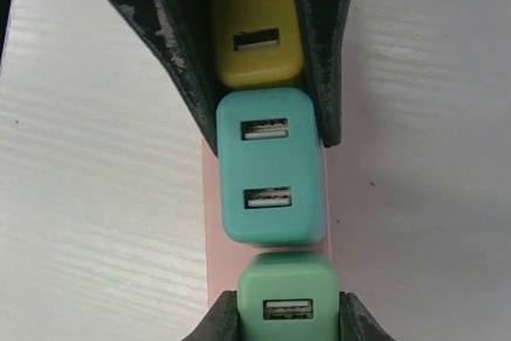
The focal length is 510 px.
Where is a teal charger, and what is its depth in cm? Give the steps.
Location: (269, 148)
Opposite edges: (266, 90), (276, 244)
Span in the image = sqrt((276 - 266)^2 + (244 - 90)^2) = 154 px
Actual span: about 4.0 cm
Depth = focal length * actual span / span in the image = 510 * 4.0 / 154 = 13.2 cm
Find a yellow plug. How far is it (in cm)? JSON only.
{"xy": [256, 26], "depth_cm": 13.3}
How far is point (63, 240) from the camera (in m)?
0.225
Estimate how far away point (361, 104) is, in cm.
20.7
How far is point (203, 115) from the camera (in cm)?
13.6
